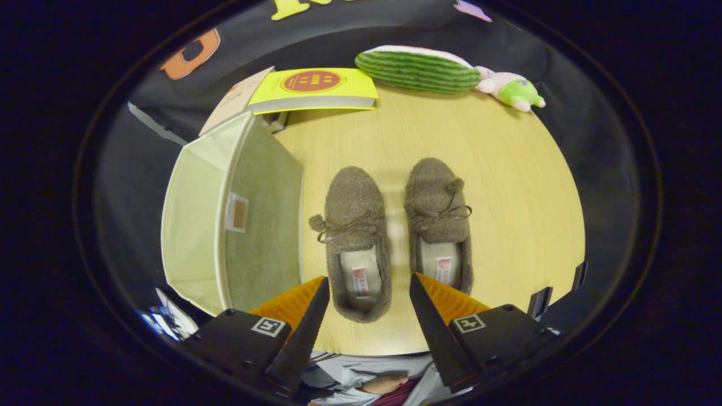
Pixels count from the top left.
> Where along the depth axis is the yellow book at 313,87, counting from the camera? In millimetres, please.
282 mm
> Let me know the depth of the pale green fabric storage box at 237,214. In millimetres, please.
143 mm
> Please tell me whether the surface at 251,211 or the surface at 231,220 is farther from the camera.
The surface at 251,211
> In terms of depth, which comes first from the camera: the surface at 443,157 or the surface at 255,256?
The surface at 255,256
